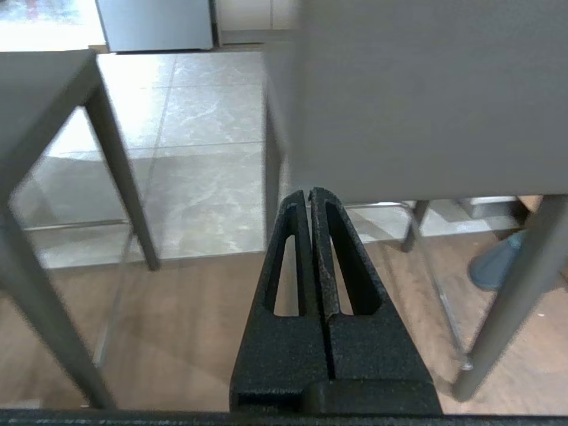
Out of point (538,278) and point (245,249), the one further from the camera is point (245,249).
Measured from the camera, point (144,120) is 164.5 cm away.
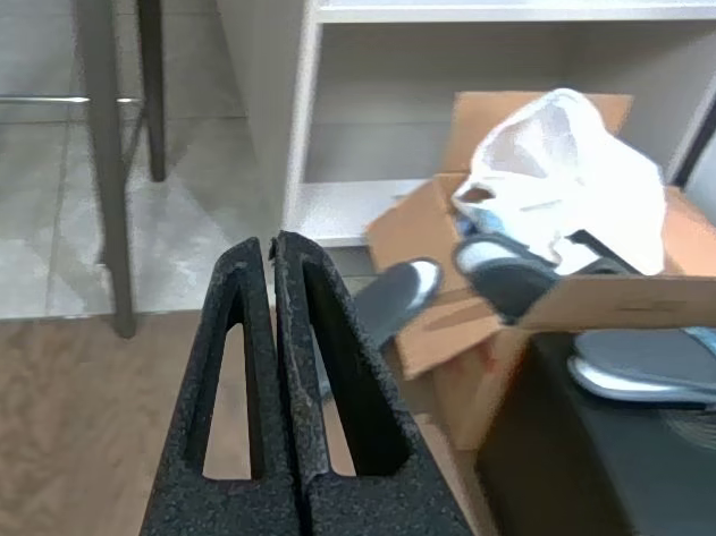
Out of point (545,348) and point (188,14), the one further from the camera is point (188,14).
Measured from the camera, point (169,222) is 126.1 cm away.
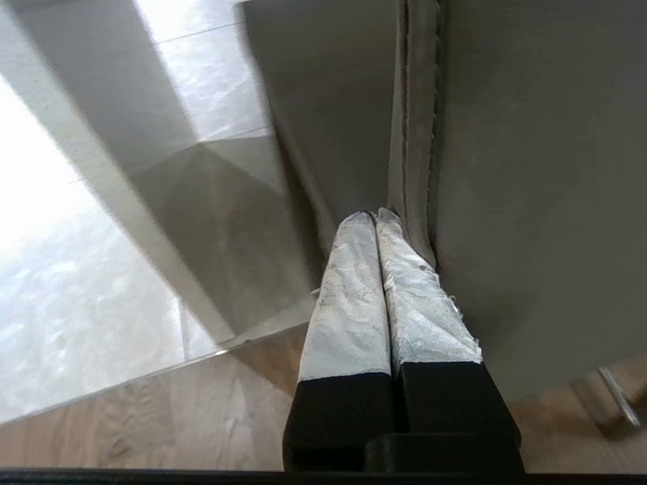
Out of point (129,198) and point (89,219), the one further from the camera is point (89,219).
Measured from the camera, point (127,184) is 51.4 cm away.
